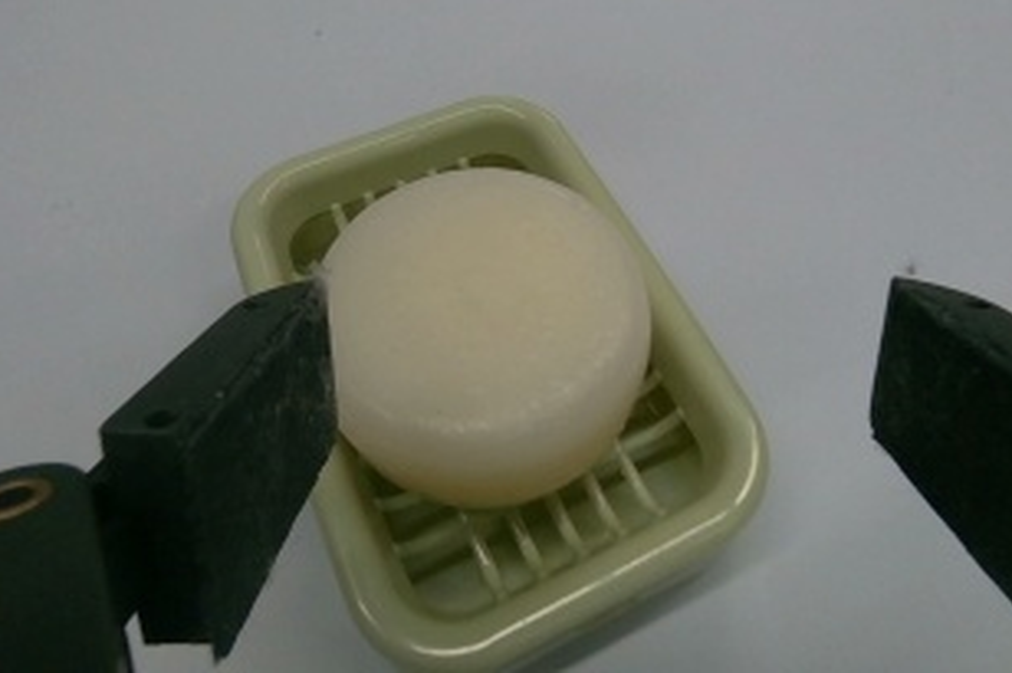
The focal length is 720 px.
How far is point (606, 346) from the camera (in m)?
0.135
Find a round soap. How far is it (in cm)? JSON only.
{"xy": [487, 303], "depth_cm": 13.8}
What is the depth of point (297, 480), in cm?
8.5
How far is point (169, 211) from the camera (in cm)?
20.7
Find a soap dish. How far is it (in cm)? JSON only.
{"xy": [478, 586], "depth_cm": 14.4}
